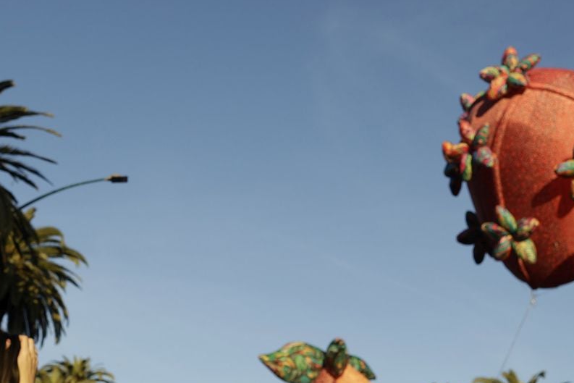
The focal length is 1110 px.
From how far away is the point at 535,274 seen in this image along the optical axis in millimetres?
6279

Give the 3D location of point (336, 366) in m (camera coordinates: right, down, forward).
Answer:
(0.70, 2.46, 15.47)

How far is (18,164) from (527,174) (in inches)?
553

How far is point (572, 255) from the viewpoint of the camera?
243 inches

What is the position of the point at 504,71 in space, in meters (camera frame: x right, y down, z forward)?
(1.27, -0.70, 6.54)

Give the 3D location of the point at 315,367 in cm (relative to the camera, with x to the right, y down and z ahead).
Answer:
(40, 251, 1569)

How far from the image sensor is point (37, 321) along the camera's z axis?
931 inches

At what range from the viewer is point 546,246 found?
6.15m

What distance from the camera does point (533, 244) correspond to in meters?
6.07

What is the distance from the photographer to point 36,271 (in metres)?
23.4

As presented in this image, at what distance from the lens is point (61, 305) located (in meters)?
24.4

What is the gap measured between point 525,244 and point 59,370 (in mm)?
27296

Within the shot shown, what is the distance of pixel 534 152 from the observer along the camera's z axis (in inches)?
239

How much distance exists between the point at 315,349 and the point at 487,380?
2247 centimetres

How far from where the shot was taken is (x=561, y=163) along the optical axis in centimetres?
595
